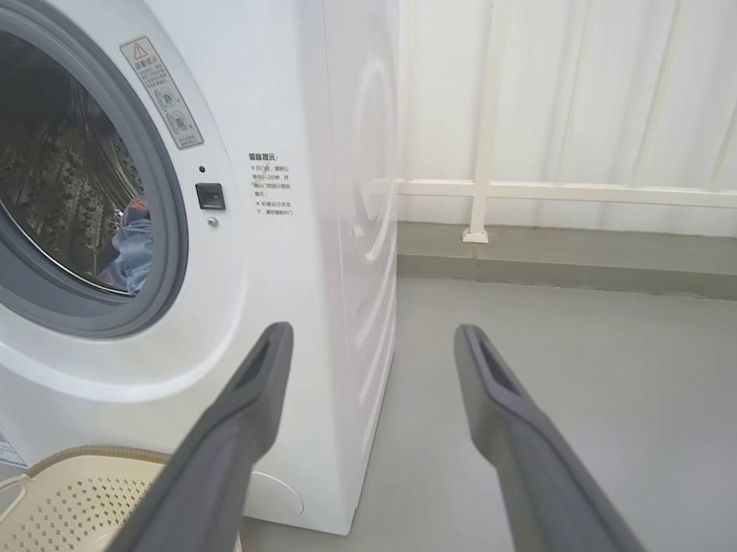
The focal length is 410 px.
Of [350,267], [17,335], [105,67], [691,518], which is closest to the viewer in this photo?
[105,67]

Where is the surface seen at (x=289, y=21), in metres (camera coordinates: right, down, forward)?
(-0.050, -0.159, 0.263)

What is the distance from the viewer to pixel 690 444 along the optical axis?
0.663m

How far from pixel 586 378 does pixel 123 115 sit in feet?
2.847

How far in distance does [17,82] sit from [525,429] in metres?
0.647

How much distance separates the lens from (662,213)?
1.286 m

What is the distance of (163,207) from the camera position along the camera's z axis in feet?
1.178

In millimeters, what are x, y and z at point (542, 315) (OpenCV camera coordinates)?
(434, 100, 1034)

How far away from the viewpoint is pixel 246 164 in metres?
0.309

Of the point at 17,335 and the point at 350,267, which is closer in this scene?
the point at 350,267

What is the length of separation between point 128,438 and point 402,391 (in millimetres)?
474

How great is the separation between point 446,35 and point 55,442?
1.217 metres

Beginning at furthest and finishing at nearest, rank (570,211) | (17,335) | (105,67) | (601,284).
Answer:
(570,211) > (601,284) > (17,335) > (105,67)

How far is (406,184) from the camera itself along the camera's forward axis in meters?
1.256

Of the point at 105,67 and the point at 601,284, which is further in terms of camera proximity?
the point at 601,284

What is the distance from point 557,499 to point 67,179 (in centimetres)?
65.3

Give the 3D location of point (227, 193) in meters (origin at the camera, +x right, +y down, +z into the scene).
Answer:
(-0.117, -0.068, 0.343)

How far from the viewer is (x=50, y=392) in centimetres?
49.2

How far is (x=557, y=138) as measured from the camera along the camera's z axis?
1.173 meters

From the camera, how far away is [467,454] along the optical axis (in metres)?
0.661

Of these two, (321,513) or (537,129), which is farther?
(537,129)

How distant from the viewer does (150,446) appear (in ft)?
1.655

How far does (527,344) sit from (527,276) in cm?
30.5
